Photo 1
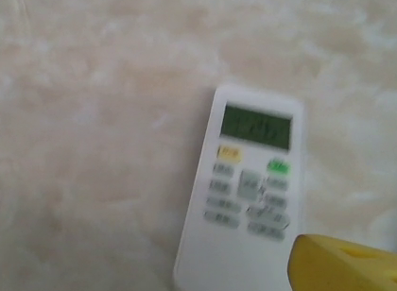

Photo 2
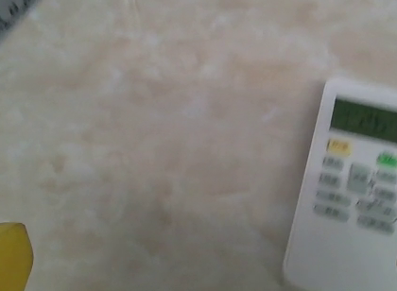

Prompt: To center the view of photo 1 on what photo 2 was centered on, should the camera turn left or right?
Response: Left.

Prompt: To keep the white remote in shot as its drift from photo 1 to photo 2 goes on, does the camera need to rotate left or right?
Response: Right.

